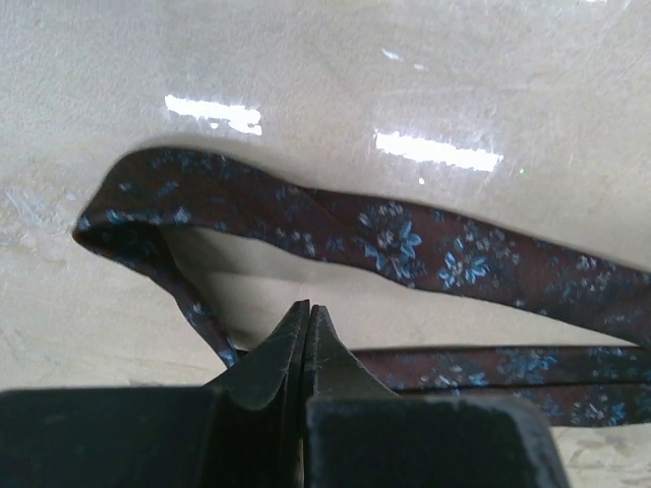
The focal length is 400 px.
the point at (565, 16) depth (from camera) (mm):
112
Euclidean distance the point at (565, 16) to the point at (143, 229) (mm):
147
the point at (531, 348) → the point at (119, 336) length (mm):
192
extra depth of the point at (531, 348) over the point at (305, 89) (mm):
63
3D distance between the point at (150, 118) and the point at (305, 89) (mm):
51
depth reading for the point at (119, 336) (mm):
181
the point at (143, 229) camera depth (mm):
138
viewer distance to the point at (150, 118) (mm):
127
